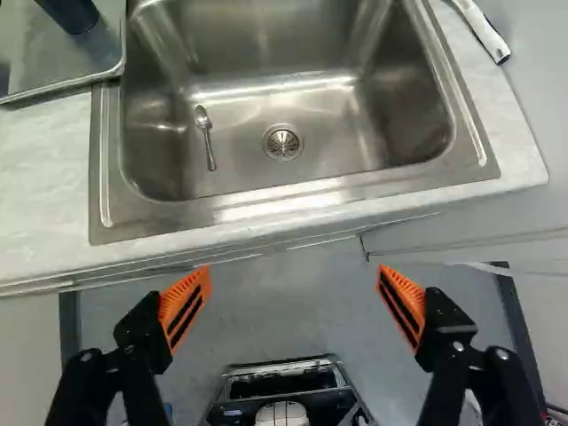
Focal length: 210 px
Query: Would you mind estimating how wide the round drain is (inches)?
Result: 3.8 inches
